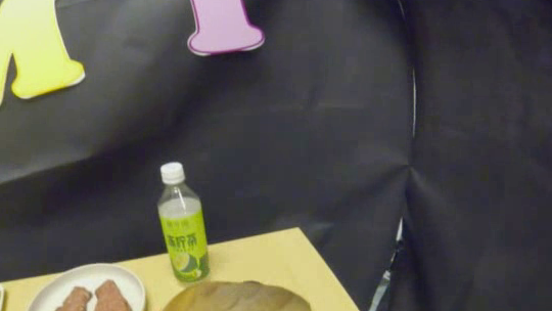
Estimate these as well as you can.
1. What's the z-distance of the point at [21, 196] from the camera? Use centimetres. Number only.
53.6
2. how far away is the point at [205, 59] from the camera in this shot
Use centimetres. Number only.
65.0
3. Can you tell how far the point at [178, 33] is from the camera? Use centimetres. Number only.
61.0
